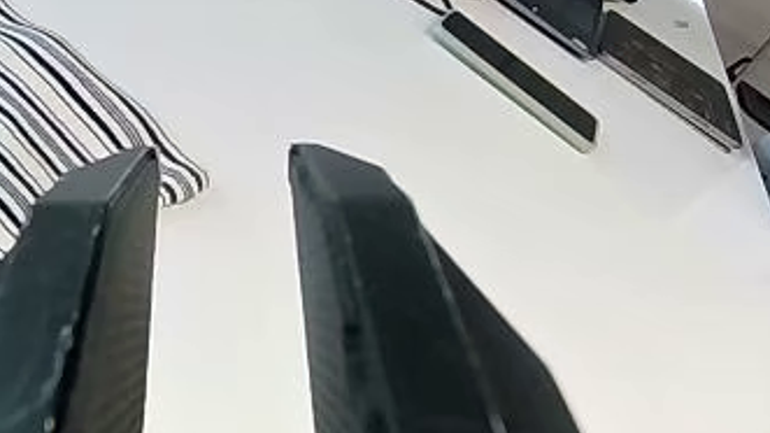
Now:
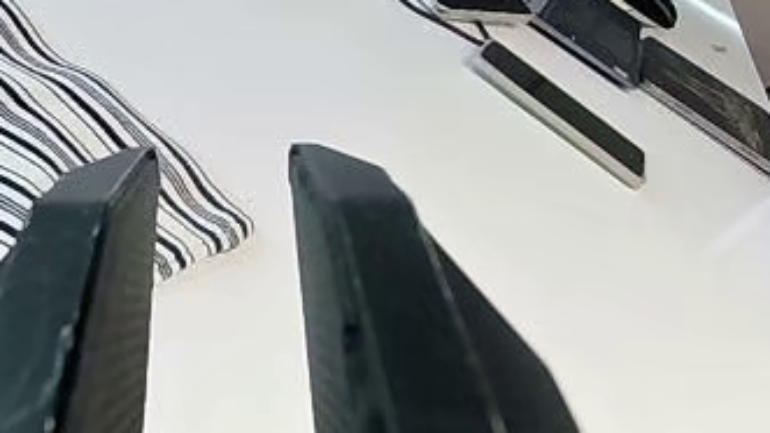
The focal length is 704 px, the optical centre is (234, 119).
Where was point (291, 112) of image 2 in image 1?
[253, 80]
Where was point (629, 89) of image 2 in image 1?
[587, 60]
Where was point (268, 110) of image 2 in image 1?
[231, 77]
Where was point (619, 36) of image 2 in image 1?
[581, 8]
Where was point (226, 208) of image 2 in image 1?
[182, 162]
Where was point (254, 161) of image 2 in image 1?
[212, 119]
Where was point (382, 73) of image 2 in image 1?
[343, 39]
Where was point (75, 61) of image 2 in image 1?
[36, 21]
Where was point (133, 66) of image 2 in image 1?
[94, 26]
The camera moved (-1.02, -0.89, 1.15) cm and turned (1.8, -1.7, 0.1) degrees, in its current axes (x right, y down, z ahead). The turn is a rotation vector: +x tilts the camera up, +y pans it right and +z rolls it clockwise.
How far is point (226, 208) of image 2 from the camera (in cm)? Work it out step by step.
Match in image 1: (182, 162)
Lens distortion: small
Without the rotation = (182, 162) rotated by (-1.8, 1.7, -0.1) degrees = (203, 184)
Disparity in y = 184 - 208 = -24 px
Pixels from centre = 184 - 119 = 65 px
Depth = (focal length * move down - pixels from centre * move ahead) / disparity = (704 * (-0.89) - 65 * 1.15) / (-24) = (-626.56 - 74.75) / (-24) = -701.31 / (-24) = 29.2 cm
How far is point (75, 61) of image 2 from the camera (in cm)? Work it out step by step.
Match in image 1: (36, 21)
Lens distortion: small
Without the rotation = (36, 21) rotated by (-1.8, 1.7, -0.1) degrees = (59, 44)
Disparity in y = 44 - 61 = -17 px
Pixels from centre = 44 - 119 = -75 px
Depth = (focal length * move down - pixels from centre * move ahead) / disparity = (704 * (-0.89) - (-75) * 1.15) / (-17) = (-626.56 - (-86.25)) / (-17) = -540.31 / (-17) = 31.8 cm
